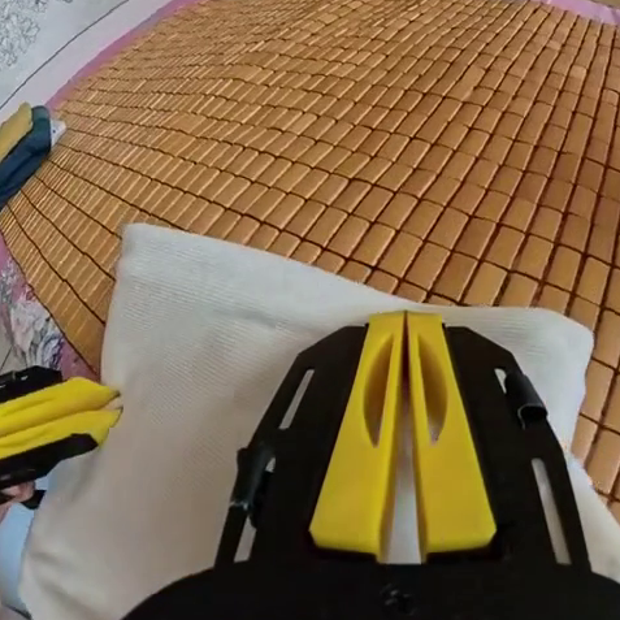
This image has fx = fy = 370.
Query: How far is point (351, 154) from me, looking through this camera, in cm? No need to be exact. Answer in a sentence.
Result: Point (351, 154) is at a depth of 36 cm.
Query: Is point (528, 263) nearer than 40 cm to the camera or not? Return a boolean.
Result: true
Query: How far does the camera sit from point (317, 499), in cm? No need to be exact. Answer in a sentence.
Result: The camera sees point (317, 499) at a depth of 7 cm.
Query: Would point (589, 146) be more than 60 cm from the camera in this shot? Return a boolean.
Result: false
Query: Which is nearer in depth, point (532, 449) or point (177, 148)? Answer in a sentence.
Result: Of the two, point (532, 449) and point (177, 148), the one nearest the camera is point (532, 449).
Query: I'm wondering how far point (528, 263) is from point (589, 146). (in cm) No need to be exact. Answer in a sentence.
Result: As the crow flies, point (589, 146) to point (528, 263) is 18 cm.
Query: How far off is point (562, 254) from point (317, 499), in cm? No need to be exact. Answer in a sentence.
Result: Point (317, 499) and point (562, 254) are 27 cm apart.
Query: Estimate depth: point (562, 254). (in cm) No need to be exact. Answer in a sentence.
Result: From the lens, point (562, 254) is about 24 cm away.
